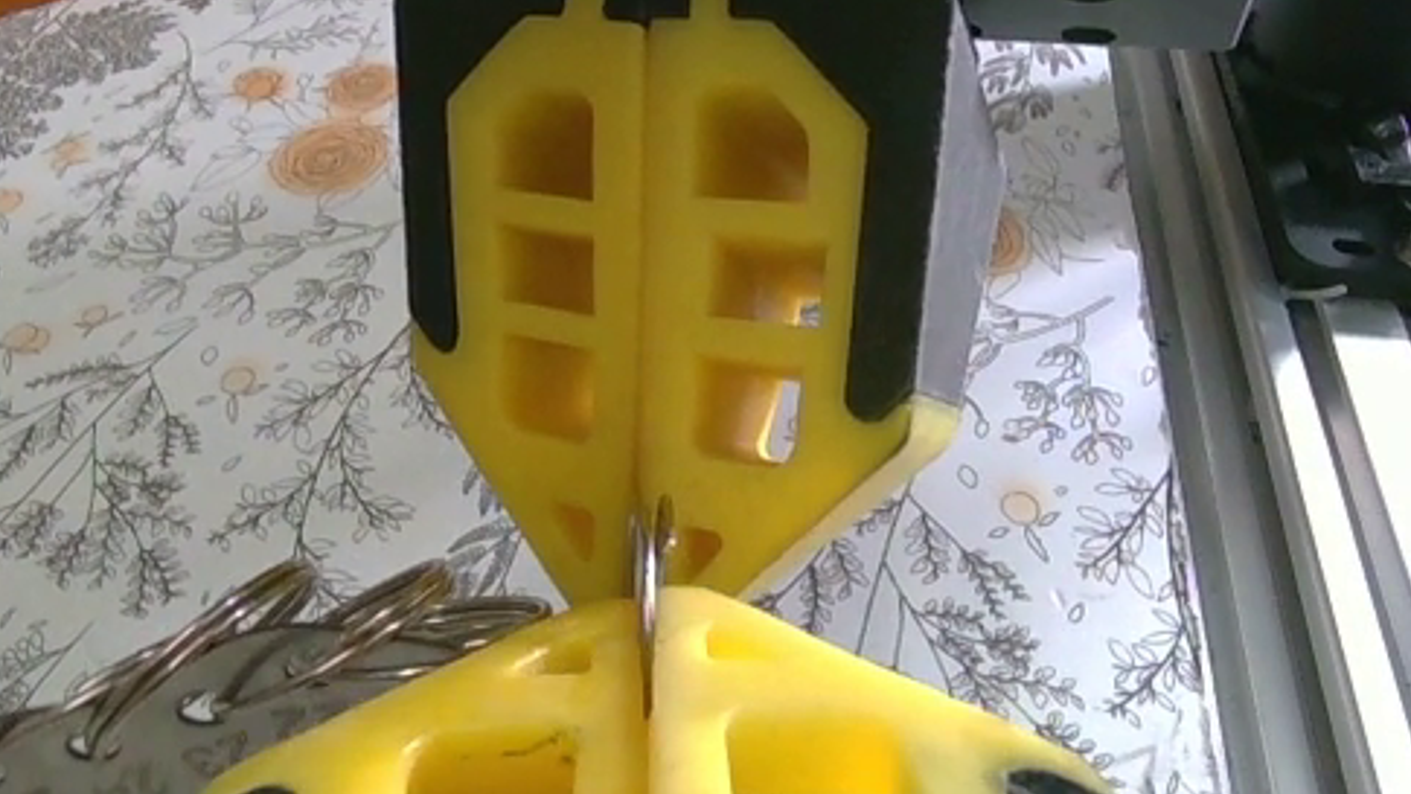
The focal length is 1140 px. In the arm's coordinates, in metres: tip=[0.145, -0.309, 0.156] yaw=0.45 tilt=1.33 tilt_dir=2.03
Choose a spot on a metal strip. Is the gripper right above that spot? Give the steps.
Metal strip: at (1386, 775)
Going straight down, the gripper lands: below the image
Error right in the image ≈ 0.137 m
Error up in the image ≈ 0.052 m
Image right, in the arm's axes = (cos(yaw), sin(yaw)) = (cos(0.45), sin(0.45)) = (0.900, 0.435)
Image up, in the arm's axes = (-sin(yaw), cos(yaw)) = (-0.435, 0.900)
Move = error right × image right + error up × image up = 0.137 × (0.900, 0.435) + 0.052 × (-0.435, 0.900) = (0.101, 0.106) m
Target = tip + move = (0.145, -0.309) + (0.101, 0.106) = (0.246, -0.203) m
Length of the move = √(0.101² + 0.106²) = 0.146 m
Lined up (within 0.02 m)? 0.146 ≥ 0.02, so no
